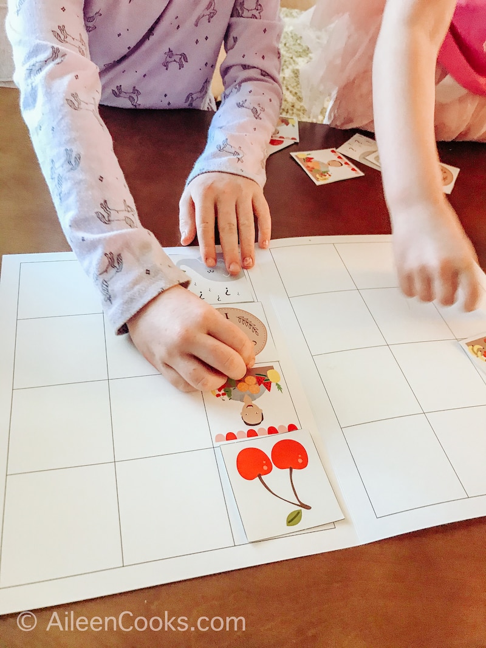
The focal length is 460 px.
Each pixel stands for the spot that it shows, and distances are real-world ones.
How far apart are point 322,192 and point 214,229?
0.19 metres

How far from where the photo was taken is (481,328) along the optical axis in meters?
0.50

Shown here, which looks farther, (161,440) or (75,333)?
(75,333)

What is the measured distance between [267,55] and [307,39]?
0.81 feet

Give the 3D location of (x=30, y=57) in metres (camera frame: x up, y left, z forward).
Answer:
(0.29, 0.23, 0.49)

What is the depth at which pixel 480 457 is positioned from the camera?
393mm

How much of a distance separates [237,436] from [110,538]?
12 cm

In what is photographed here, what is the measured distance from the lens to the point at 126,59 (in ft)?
2.38

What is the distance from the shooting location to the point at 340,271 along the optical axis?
21.3 inches

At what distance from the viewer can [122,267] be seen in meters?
0.43

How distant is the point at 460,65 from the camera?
72 centimetres

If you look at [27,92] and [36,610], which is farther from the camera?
[27,92]

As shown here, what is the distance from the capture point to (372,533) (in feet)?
1.11

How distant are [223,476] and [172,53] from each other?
688mm

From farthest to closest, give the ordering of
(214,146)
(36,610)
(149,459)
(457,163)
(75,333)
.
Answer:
(457,163) → (214,146) → (75,333) → (149,459) → (36,610)

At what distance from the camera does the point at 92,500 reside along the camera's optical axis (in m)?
0.32

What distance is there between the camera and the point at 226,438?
37 cm

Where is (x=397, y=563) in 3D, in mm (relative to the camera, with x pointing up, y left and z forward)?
(-172, -111, 328)

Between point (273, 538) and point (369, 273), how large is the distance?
33 cm

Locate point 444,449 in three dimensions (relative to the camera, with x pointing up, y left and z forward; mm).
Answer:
(-108, -173, 391)

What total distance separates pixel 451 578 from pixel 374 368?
0.60ft

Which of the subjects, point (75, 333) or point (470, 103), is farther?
point (470, 103)

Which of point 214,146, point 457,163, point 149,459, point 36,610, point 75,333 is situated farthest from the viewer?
point 457,163
